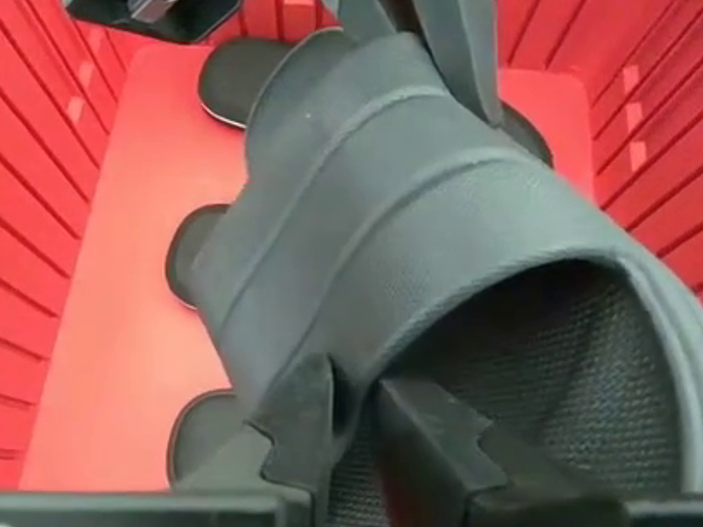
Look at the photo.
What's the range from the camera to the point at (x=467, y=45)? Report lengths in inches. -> 5.0
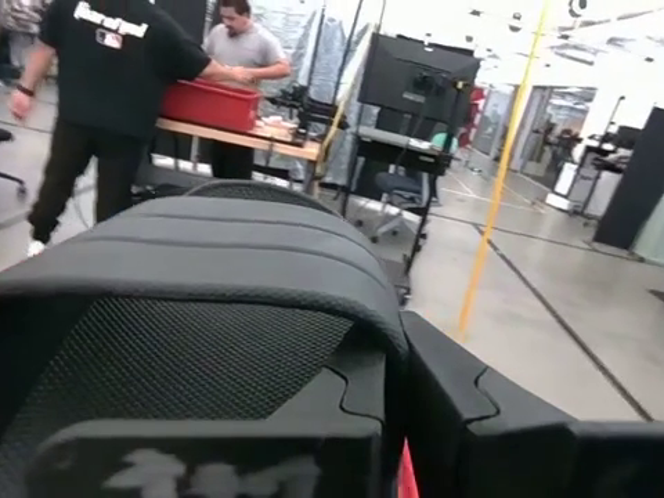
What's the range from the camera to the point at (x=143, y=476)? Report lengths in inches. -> 1.4
